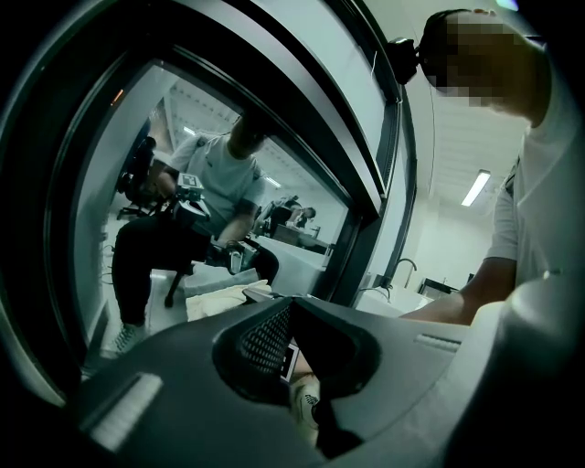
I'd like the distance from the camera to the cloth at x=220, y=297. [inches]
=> Approx. 8.0 in.
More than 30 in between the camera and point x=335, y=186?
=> No.
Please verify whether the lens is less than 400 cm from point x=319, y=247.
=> Yes.
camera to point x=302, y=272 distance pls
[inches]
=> Approx. 31.9 in.
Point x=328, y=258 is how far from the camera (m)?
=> Approx. 0.713 m.
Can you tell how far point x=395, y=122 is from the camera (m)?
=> Approx. 0.574 m.
